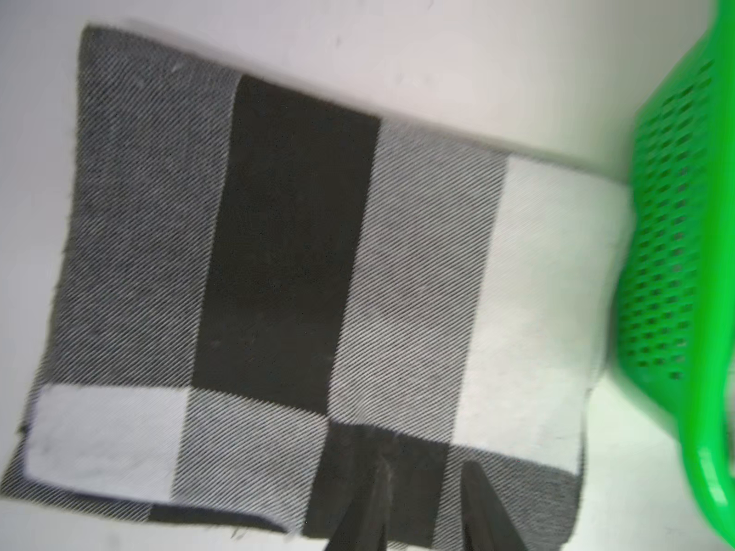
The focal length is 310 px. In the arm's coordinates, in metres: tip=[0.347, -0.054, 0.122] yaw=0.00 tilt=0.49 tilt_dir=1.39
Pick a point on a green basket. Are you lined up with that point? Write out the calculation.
Green basket: pixel (698, 131)
Going straight down, the gripper lands at: (380, 372)
Gap right in the image ≈ 0.144 m
Gap up in the image ≈ 0.118 m
Image right, in the arm's axes = (cos(yaw), sin(yaw)) = (cos(0.00), sin(0.00)) = (1.000, 0.000)
Image up, in the arm's axes = (-sin(yaw), cos(yaw)) = (0.000, 1.000)
Move = gap right × image right + gap up × image up = 0.144 × (1.000, 0.000) + 0.118 × (0.000, 1.000) = (0.144, 0.118) m
New position = tip + move = (0.347, -0.054) + (0.144, 0.118) = (0.491, 0.064) m
Length of the move = √(0.144² + 0.118²) = 0.186 m
Lined up (within 0.02 m)? 0.186 ≥ 0.02, so no
